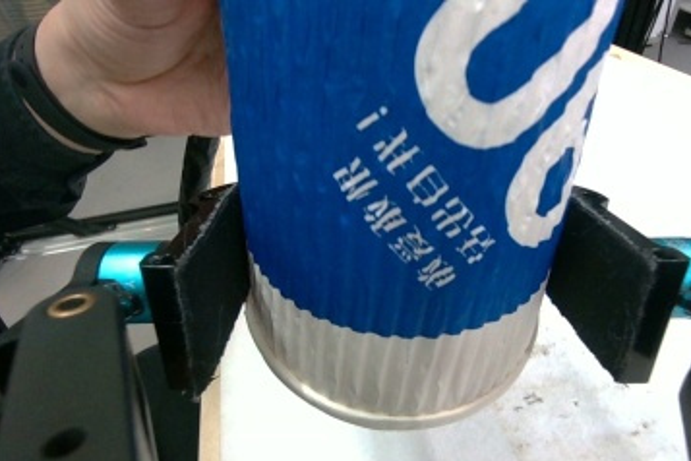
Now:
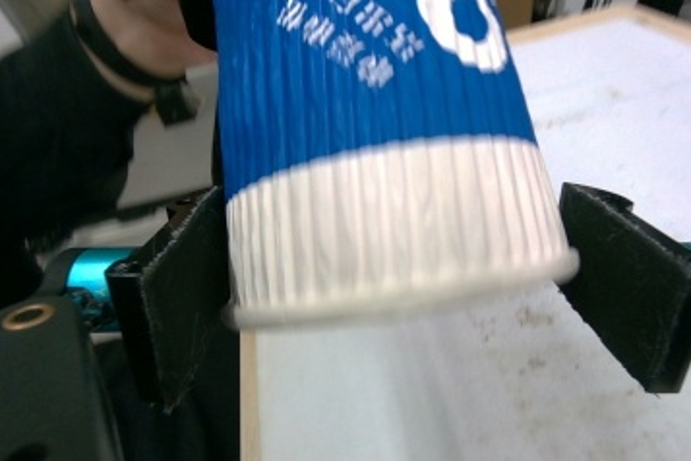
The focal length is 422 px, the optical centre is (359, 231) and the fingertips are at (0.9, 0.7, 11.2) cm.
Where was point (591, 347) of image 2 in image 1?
[590, 382]
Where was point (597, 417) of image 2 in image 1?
out of view
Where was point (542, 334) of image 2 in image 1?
[538, 367]
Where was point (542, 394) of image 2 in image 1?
[542, 434]
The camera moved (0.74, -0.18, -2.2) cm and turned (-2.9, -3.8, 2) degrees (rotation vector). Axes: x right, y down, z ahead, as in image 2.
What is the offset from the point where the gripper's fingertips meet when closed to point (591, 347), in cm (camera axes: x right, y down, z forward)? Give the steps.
In image 1: (590, 382)
Lens distortion: small
With the camera's turn undone = (590, 382) rotated by (2.9, 3.8, -2) degrees = (629, 355)
Disparity in x = 629 - 591 = 38 px
Pixels from centre = 629 - 359 = 270 px
Depth = (focal length * move right - pixels from centre * move ahead) / disparity = (422 * 0.74 - 270 * (-2.2)) / 38 = (312.28 - (-594)) / 38 = 906.28 / 38 = 23.8 cm
Right of the camera = (x - centre x) * depth / focal length = (591 - 359) * 23.8 / 422 = 13.1 cm
Down from the camera = (y - centre y) * depth / focal length = (347 - 231) * 23.8 / 422 = 6.5 cm
From the fingertips = (right, down, depth) - fingertips = (13.1, 6.5, 23.8) - (0.9, 0.7, 11.2) = (12.2, 5.8, 12.6) cm
Between the fingers? no
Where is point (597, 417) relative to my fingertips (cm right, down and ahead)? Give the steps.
In image 1: out of view, so can't triangulate
Depth by eye: about 21.2 cm
Right of the camera = (x - centre x) * depth / focal length = (597 - 359) * 21.2 / 422 = 12.0 cm
Down from the camera = (y - centre y) * depth / focal length = (417 - 231) * 21.2 / 422 = 9.3 cm
From the fingertips = (right, down, depth) - fingertips = (12.0, 9.3, 21.2) - (0.9, 0.7, 11.2) = (11.1, 8.6, 10.0) cm
Between the fingers? no
